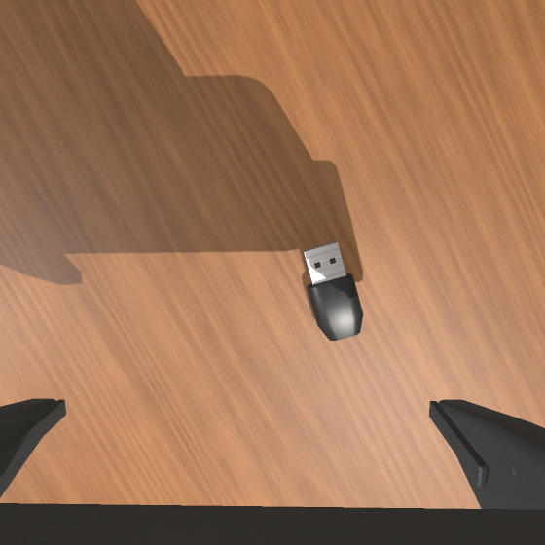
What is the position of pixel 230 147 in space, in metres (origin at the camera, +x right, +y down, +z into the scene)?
(-0.015, -0.043, 0.137)

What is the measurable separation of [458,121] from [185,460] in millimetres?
158

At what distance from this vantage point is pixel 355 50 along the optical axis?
132mm

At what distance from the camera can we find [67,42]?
13.4 centimetres

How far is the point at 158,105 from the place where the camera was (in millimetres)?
136

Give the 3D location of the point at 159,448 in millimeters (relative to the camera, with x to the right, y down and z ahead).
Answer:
(-44, 68, 152)

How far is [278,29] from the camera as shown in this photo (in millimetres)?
132

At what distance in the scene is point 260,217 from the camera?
0.140 meters

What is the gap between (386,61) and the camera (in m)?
0.132

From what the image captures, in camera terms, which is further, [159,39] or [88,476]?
[88,476]

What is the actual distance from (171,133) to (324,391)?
108 mm

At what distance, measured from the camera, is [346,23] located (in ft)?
0.429

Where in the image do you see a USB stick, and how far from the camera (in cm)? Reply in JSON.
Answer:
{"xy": [333, 293], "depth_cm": 13.3}

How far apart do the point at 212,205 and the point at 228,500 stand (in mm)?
113

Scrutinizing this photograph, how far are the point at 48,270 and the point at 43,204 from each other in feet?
0.077

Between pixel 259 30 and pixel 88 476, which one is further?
pixel 88 476

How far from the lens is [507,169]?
135 mm
